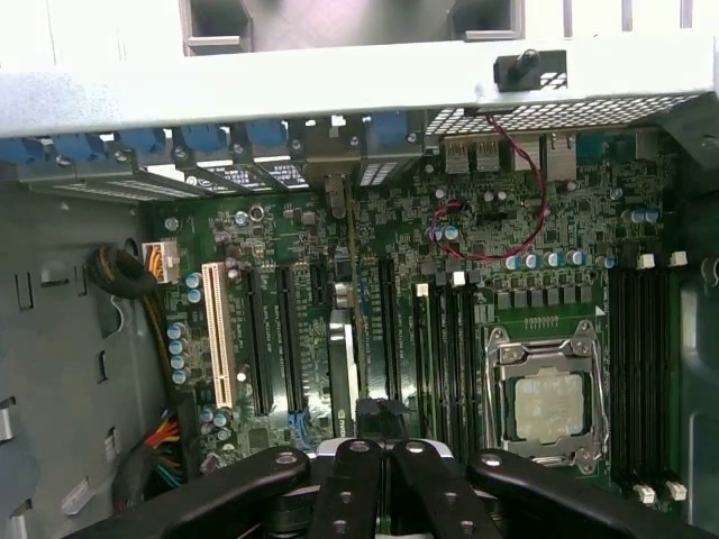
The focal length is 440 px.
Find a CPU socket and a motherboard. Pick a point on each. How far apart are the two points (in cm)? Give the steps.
CPU socket: at (545, 416), depth ≈ 27.5 cm
Motherboard: at (306, 311), depth ≈ 27.0 cm
Difference in the image plane ≈ 16.3 cm
Depth difference = 27.5 - 27.0 = 0.5 cm
Total distance = √(difference in the image plane² + depth difference²) = √(16.3² + 0.5²) = 16.3 cm
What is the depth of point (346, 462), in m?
0.10
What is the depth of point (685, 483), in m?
0.28
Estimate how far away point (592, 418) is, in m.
0.28
